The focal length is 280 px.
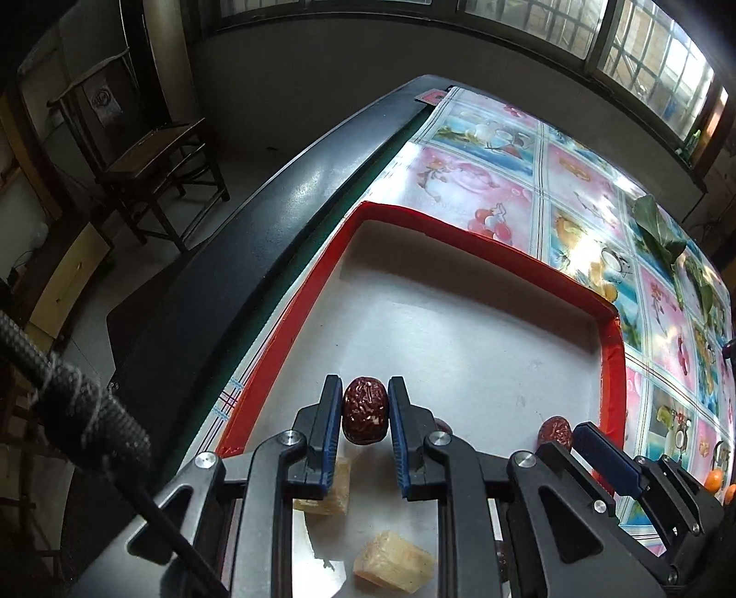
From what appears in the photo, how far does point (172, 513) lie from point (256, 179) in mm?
1620

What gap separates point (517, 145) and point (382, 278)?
0.291m

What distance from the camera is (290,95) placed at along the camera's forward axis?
3.491ft

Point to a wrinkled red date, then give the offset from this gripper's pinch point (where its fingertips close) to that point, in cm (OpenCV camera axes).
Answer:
(365, 410), offset (0.0, 0.4, -2.4)

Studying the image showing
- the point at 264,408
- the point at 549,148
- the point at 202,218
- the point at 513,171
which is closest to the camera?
the point at 264,408

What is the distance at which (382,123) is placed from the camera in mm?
272

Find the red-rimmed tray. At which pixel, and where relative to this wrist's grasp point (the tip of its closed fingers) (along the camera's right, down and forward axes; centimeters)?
(465,230), offset (6.1, -8.4, 3.0)

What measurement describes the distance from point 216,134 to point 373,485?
6.485 ft

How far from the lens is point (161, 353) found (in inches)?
5.59

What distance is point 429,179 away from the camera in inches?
9.18

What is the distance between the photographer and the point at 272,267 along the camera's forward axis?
17.2 cm

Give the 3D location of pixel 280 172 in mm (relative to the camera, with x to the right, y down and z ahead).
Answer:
(-75, -122, 221)

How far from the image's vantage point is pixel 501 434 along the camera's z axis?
135 millimetres

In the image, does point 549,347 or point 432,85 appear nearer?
point 549,347

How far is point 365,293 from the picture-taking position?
17.0 cm

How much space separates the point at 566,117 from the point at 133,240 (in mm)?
2118

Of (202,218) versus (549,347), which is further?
(202,218)

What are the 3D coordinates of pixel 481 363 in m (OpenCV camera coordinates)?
(0.068, 0.030, 0.154)

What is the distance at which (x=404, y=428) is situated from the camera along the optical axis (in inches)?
3.34
